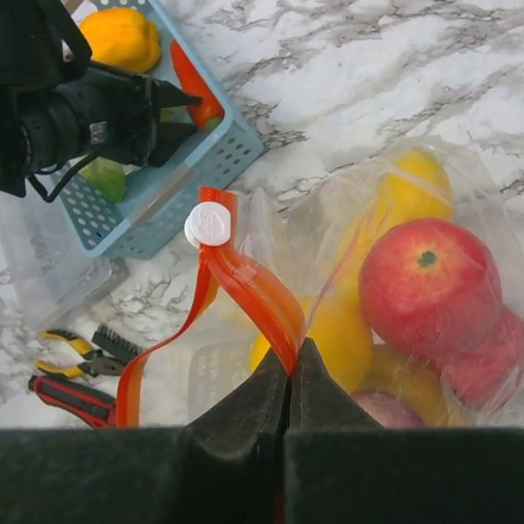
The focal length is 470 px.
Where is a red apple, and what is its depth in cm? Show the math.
Pixel: (428, 275)
Opposite edges: (380, 238), (480, 338)
Apparent span = √((480 - 380)² + (338 - 238)²) = 141 px
True span ≈ 7.9 cm
Distance = focal length × true span / apparent span = 470 × 7.9 / 141 = 26.3 cm
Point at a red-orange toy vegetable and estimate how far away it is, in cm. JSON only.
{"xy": [208, 115], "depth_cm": 47.3}
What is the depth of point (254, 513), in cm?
5.6
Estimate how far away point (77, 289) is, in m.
0.53
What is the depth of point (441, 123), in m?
0.42
